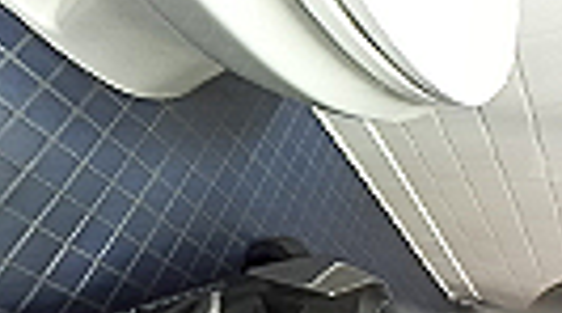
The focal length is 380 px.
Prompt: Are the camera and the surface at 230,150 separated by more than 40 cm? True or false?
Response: true

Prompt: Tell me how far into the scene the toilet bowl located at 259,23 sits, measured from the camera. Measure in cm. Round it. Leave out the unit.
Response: 24

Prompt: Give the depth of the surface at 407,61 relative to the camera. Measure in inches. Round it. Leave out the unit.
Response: 10

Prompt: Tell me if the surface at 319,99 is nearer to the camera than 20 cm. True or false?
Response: false

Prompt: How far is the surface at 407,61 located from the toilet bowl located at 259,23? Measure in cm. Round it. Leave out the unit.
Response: 10

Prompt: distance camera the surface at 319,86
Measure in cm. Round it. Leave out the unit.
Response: 29

